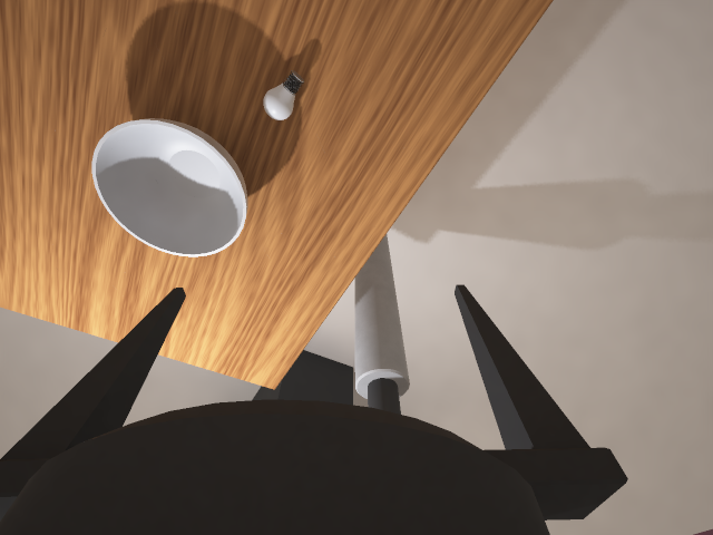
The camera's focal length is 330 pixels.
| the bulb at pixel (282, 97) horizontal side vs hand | left |
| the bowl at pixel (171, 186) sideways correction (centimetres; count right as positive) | -18.0 |
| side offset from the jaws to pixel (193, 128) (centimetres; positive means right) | -12.1 |
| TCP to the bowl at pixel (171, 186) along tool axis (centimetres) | 25.5 |
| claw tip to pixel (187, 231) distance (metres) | 0.307 |
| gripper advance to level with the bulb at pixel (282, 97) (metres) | 0.236 |
